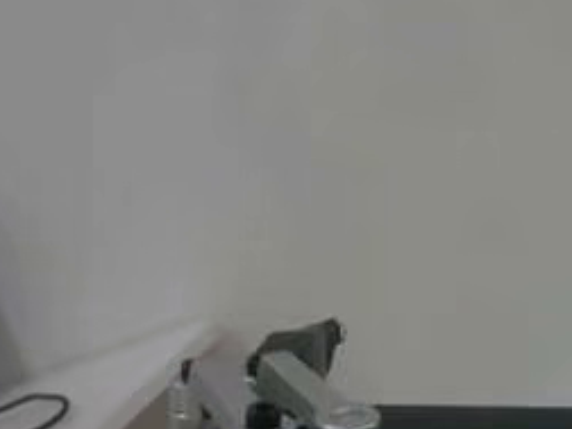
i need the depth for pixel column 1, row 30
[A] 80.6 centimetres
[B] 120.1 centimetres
A
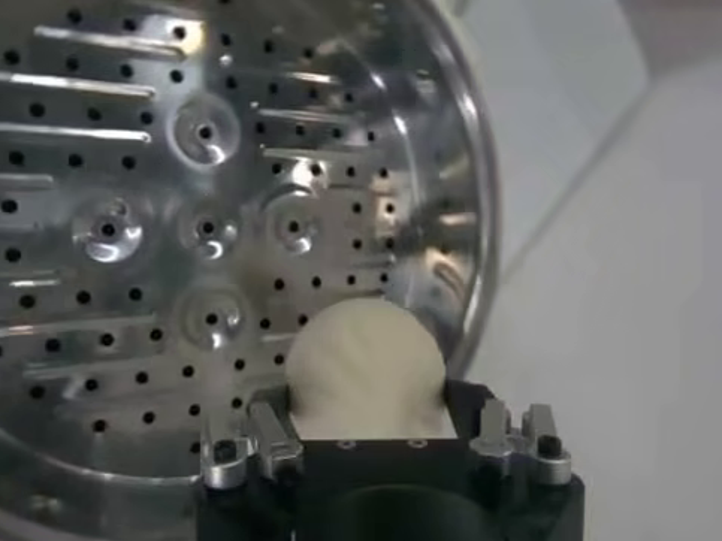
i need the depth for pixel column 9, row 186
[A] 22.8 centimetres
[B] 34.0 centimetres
A
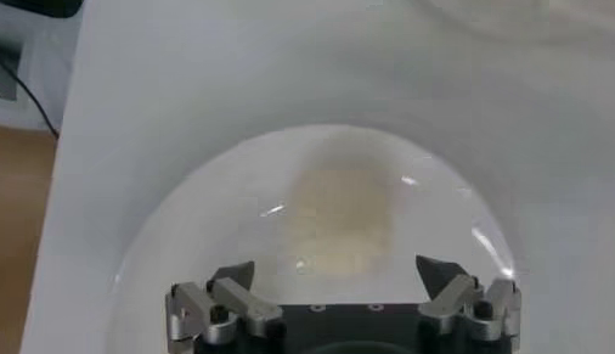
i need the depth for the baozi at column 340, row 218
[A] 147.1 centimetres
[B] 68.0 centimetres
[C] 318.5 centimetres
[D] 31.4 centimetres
D
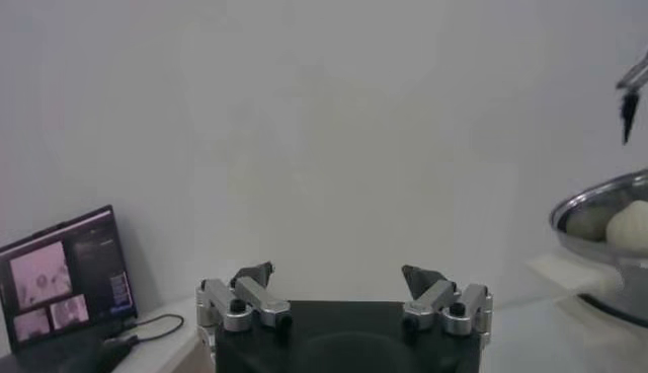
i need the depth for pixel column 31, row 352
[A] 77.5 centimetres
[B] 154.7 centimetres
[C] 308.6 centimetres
A
